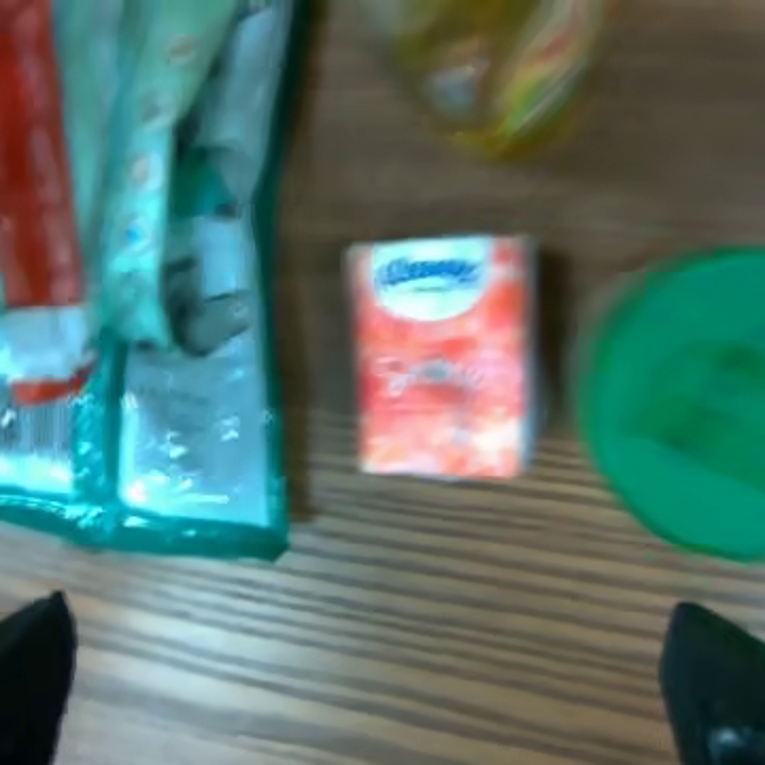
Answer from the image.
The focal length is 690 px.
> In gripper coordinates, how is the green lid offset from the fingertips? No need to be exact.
78mm to the right, then 13mm up, then 55mm forward.
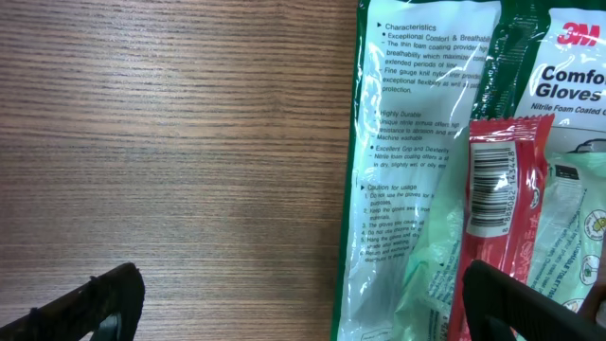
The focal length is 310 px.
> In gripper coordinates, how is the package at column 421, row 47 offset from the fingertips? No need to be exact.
48mm to the right, then 63mm up, then 63mm forward.
